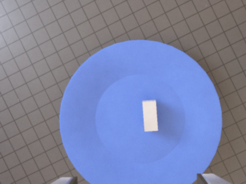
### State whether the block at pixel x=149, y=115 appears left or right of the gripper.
right

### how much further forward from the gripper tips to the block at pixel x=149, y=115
26.9 cm

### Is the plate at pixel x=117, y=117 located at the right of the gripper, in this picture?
no

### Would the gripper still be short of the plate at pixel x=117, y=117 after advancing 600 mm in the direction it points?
no

